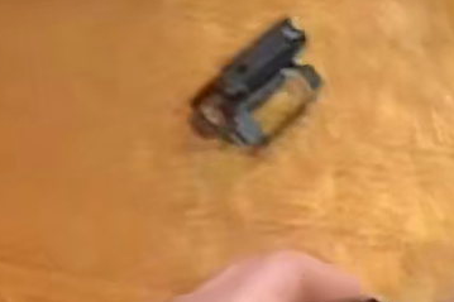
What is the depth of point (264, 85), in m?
0.387
